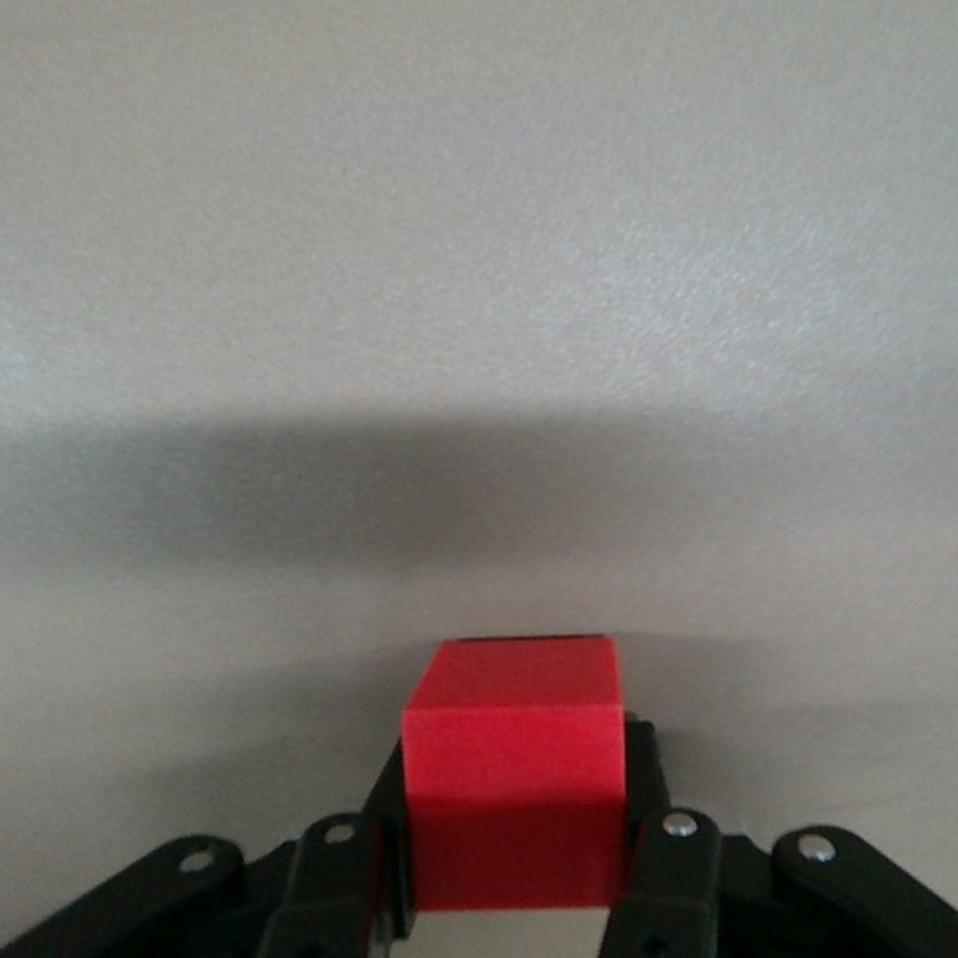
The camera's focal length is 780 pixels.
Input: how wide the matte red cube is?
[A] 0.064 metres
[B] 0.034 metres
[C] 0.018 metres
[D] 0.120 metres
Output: B
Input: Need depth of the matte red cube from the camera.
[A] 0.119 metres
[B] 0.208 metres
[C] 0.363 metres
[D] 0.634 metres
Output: A
